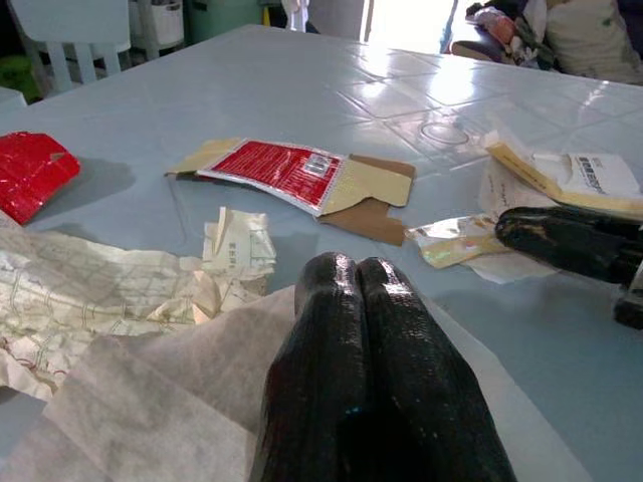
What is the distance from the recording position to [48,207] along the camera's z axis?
255 mm

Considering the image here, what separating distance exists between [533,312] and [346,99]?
1.129ft

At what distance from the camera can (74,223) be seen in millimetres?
244

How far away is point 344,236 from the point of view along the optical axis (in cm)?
26.1

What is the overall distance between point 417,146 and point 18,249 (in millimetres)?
319

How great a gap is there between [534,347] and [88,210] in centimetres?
27.0

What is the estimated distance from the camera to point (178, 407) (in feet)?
0.32

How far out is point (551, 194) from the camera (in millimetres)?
321

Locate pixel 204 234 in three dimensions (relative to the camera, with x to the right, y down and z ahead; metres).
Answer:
(-0.075, -0.003, 0.252)

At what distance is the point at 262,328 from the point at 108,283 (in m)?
0.12

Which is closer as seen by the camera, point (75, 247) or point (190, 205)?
point (75, 247)

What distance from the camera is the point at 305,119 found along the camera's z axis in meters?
0.42

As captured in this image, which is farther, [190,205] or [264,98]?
[264,98]

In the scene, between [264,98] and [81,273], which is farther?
[264,98]

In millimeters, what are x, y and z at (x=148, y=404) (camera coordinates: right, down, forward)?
(-44, 41, 101)

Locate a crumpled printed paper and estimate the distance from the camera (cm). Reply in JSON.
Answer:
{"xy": [91, 297], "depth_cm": 18.1}

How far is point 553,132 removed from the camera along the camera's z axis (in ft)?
1.51

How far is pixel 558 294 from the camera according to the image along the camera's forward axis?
0.778ft
